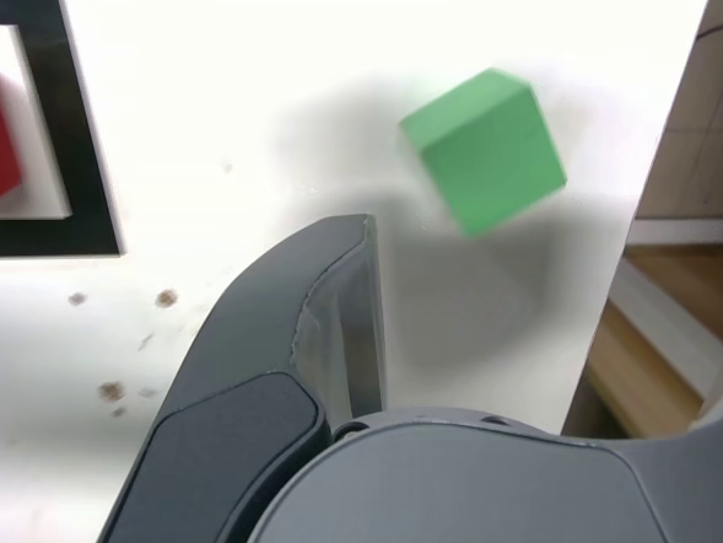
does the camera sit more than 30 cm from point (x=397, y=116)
no
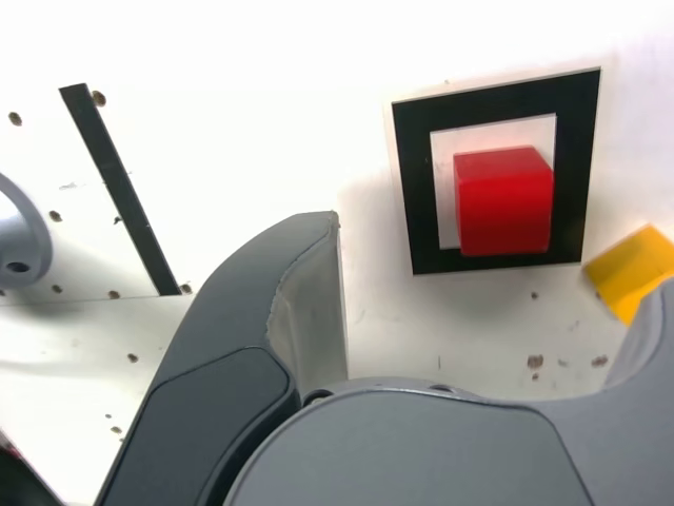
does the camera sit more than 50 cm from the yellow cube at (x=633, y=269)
no
